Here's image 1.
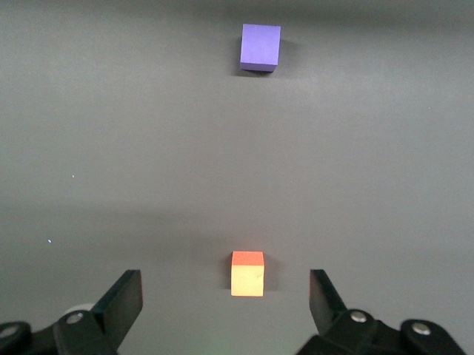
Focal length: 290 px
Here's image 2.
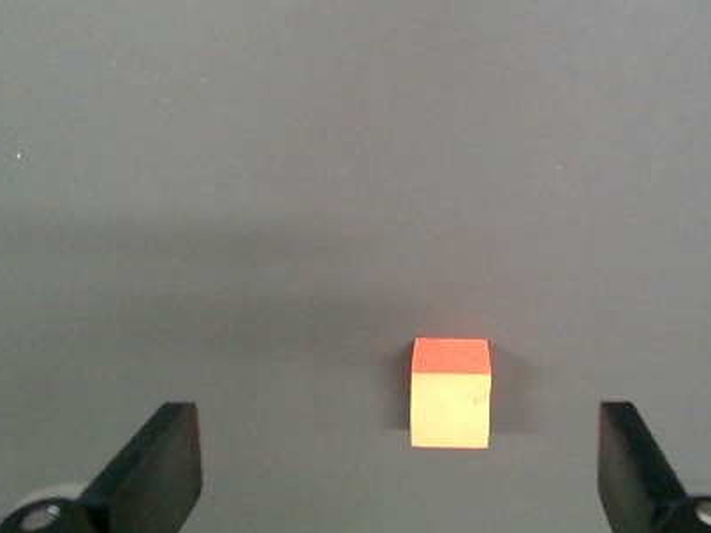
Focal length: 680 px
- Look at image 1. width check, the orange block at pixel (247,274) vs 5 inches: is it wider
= no
